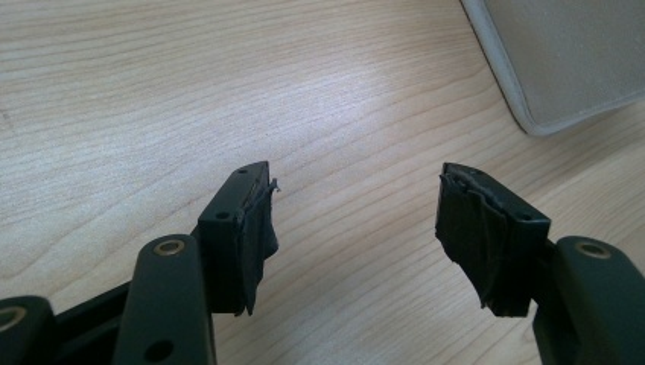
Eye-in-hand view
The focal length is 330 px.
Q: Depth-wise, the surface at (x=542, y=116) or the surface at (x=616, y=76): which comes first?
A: The surface at (x=616, y=76), it seems.
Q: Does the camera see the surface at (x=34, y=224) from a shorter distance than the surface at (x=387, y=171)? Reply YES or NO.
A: YES
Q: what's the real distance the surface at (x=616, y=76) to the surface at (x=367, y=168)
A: roughly 0.11 metres
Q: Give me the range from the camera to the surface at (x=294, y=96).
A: About 0.14 metres.
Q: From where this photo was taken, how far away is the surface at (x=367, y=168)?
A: 0.14 metres from the camera.
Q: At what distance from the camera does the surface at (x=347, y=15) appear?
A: Roughly 0.16 metres from the viewpoint.
